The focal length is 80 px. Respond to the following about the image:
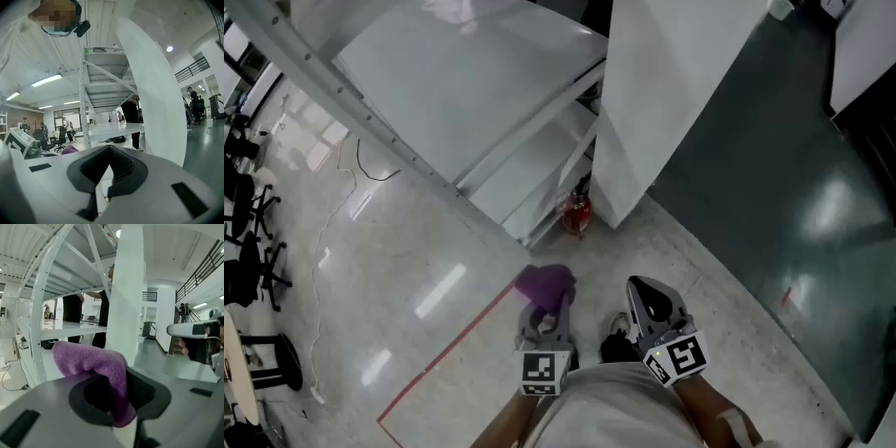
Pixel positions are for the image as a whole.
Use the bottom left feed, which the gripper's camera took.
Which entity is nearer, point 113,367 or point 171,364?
point 113,367

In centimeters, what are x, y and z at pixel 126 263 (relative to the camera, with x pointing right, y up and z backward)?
(9.9, 53.9, -43.4)

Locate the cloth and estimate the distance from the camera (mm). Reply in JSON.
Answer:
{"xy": [96, 364], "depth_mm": 83}

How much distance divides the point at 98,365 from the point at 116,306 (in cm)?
49.6

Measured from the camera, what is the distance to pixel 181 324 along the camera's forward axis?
0.416 ft

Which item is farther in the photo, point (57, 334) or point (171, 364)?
point (171, 364)

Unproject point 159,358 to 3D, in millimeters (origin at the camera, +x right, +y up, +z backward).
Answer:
(1227, -622, -1808)

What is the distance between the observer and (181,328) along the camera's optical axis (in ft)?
0.413

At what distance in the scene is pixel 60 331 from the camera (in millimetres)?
312

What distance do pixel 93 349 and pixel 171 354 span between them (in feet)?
8.875

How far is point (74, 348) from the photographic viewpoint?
0.093 metres

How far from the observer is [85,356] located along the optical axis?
0.284 feet

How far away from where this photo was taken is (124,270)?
451 millimetres

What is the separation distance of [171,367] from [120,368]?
1.906m

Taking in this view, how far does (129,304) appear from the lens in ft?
1.574

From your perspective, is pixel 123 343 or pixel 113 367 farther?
pixel 123 343

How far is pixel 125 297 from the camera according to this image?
1.583ft
